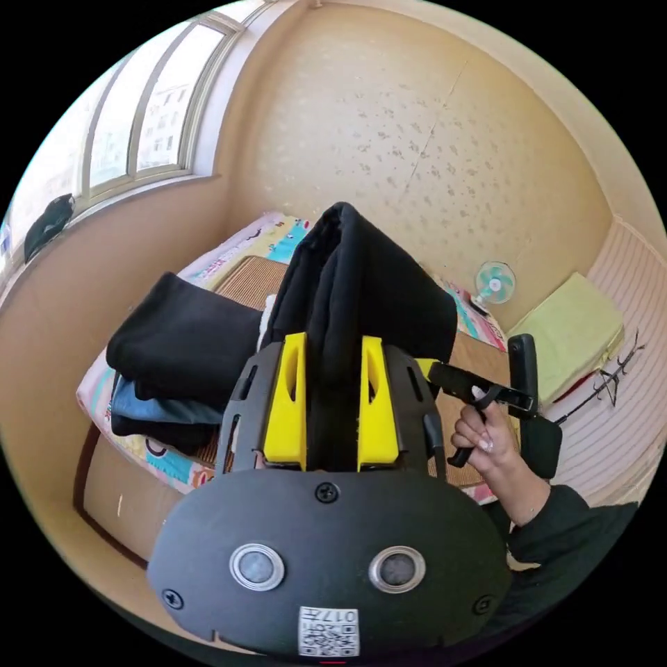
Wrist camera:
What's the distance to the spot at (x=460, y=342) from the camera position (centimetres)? 91.4 centimetres.
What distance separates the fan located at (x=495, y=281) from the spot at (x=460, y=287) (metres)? 0.343 metres.
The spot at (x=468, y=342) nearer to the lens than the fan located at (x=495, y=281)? Yes.
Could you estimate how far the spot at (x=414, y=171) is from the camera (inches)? 36.9 inches.
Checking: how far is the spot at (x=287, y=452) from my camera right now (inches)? 2.4 inches.
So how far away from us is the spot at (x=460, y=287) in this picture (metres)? 1.450 metres.
